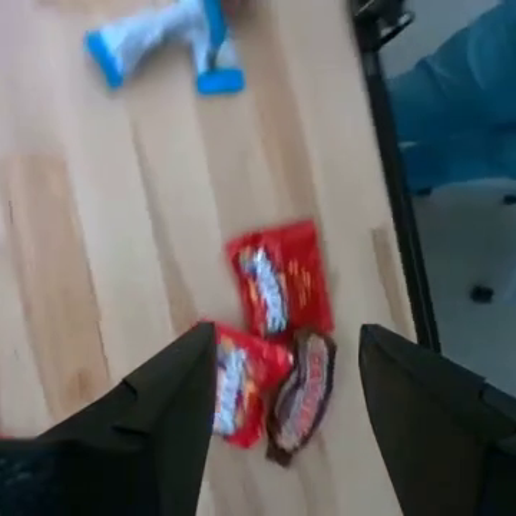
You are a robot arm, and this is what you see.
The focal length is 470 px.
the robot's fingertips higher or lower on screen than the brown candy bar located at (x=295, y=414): Higher.
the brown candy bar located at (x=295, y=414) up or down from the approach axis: Down.
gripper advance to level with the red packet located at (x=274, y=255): 21.1 centimeters.
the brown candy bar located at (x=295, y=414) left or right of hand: Right.
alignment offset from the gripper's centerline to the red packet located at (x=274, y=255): 0.8 centimeters right; 5.1 centimeters down.
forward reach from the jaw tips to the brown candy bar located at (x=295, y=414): 15.7 centimeters.
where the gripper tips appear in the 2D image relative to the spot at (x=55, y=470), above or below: Above.
